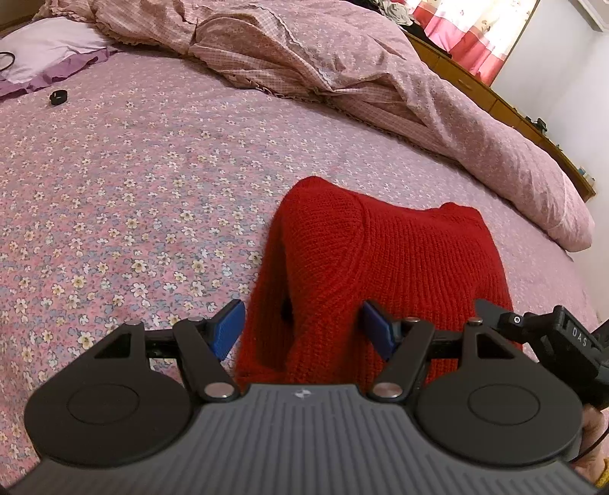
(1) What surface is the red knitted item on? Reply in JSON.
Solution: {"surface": "bed with a floral sheet"}
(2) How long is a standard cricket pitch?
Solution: 22 yards, about 20 metres
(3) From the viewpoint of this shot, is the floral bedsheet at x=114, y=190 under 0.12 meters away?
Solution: nope
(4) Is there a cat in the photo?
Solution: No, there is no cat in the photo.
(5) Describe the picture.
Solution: A black gripper with blue-padded fingers is at a red knitted item on a bed, with a rumpled pink cover behind it and a wooden ledge and curtain in the background.
